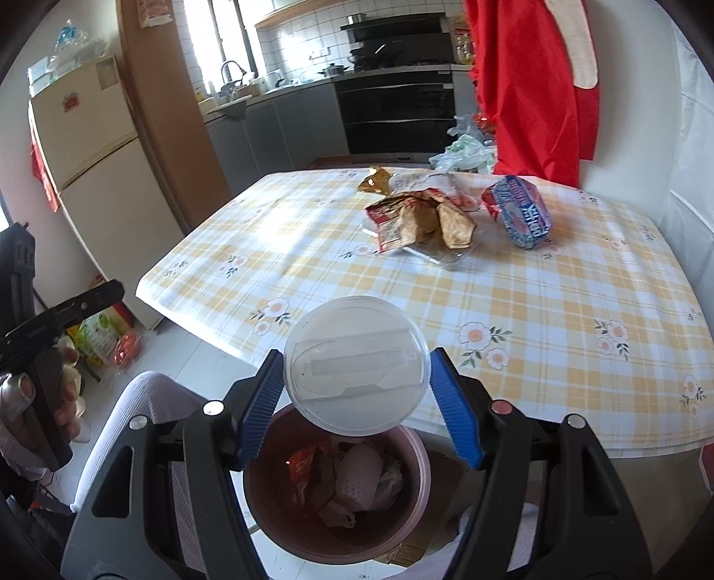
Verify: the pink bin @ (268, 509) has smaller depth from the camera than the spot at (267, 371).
No.

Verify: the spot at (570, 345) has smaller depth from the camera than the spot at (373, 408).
No.

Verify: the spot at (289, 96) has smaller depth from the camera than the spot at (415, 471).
No.

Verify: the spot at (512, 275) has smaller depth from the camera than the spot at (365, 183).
Yes.

